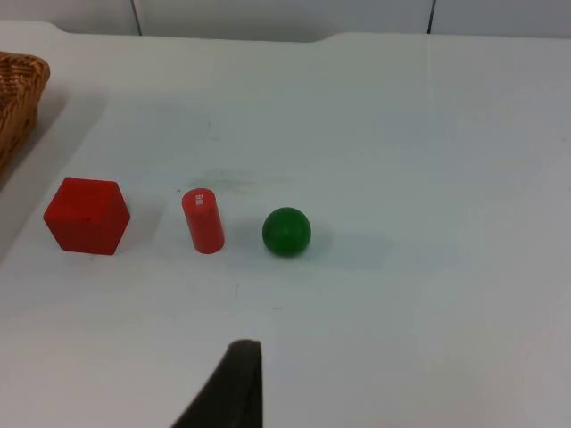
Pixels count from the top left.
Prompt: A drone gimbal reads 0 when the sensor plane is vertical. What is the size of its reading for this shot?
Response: 48°

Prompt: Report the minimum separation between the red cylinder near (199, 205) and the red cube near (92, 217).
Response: 6.8 centimetres

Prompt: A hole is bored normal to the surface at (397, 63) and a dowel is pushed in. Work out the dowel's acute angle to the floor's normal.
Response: 0°

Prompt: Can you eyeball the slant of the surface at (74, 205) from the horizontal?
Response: 2°

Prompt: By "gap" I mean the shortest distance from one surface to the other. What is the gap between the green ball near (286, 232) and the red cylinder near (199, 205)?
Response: 3.7 centimetres

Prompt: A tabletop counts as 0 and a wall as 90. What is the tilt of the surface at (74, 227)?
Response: 90°

